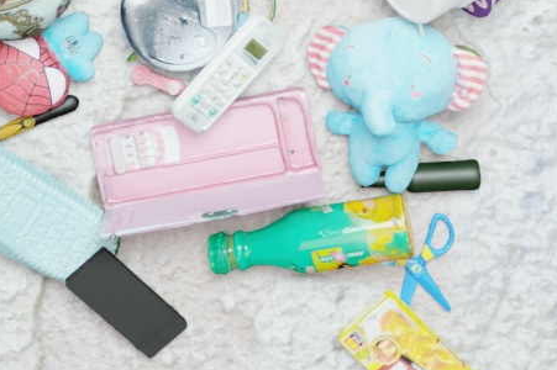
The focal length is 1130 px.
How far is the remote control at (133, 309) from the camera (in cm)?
119.4
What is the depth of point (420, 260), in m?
1.196
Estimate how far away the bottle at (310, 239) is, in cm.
117.2
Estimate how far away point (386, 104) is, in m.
1.075
